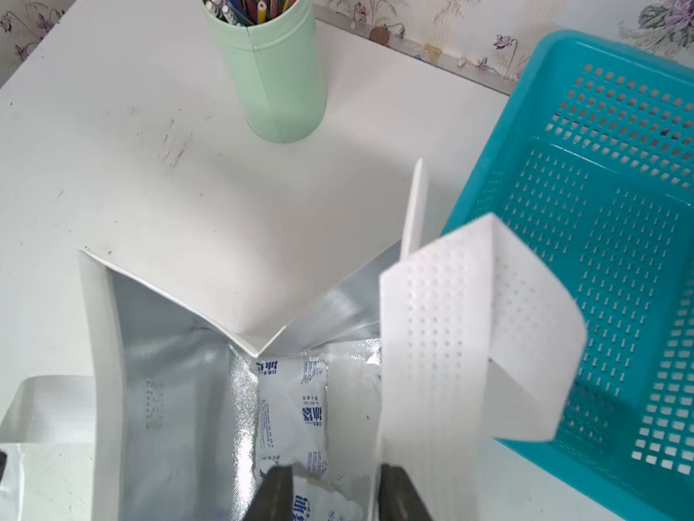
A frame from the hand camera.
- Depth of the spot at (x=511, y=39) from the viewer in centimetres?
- 48.0 centimeters
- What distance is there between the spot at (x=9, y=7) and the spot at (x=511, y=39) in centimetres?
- 69.4 centimeters
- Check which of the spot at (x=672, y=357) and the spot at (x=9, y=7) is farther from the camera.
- the spot at (x=9, y=7)
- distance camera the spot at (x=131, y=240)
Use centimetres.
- 43.7 centimeters
